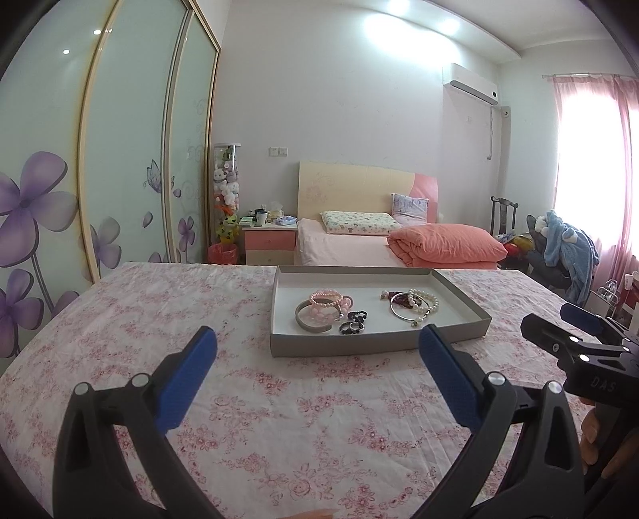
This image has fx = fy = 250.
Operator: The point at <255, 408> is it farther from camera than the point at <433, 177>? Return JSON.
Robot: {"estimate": false}
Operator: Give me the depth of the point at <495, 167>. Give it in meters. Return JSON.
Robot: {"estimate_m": 2.4}
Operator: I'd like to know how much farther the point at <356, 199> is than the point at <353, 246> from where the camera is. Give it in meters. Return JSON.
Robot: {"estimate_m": 0.6}
